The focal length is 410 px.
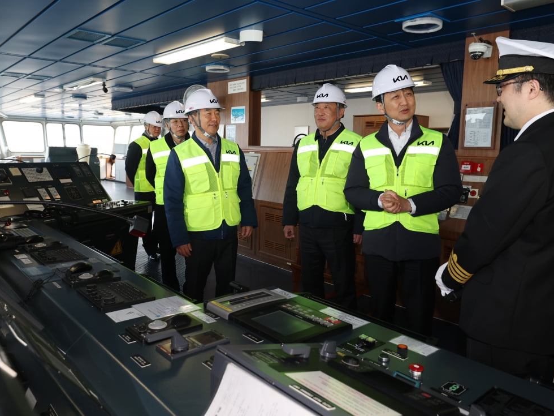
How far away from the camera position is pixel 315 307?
1363mm

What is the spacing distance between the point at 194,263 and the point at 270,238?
7.30 ft

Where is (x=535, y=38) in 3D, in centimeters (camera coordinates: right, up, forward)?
(218, 143, 341)

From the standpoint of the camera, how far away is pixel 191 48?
4.57 metres

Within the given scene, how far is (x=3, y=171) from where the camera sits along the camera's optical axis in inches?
126

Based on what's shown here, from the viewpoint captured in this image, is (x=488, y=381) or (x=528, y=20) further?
(x=528, y=20)

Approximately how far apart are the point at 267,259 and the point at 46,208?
247 cm

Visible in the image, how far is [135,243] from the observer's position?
3643 millimetres

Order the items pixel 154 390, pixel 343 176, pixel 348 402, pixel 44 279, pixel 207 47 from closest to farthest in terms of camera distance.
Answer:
pixel 348 402 → pixel 154 390 → pixel 44 279 → pixel 343 176 → pixel 207 47

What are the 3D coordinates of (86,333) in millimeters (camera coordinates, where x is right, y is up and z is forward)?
(-561, -369, 1207)

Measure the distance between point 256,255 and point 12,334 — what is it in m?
4.34

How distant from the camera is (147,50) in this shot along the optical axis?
4.72 m

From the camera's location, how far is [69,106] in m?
11.6

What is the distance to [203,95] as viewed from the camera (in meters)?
2.64

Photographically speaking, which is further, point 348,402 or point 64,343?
point 64,343

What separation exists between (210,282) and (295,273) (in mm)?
852

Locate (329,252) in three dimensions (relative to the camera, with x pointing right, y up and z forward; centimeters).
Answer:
(37, -31, 285)

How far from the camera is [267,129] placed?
1228 cm

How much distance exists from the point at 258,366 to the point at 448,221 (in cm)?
306

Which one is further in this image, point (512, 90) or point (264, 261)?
point (264, 261)

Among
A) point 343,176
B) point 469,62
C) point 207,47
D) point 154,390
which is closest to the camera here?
point 154,390

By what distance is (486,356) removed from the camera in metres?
1.35

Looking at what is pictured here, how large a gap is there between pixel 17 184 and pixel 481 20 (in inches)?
152
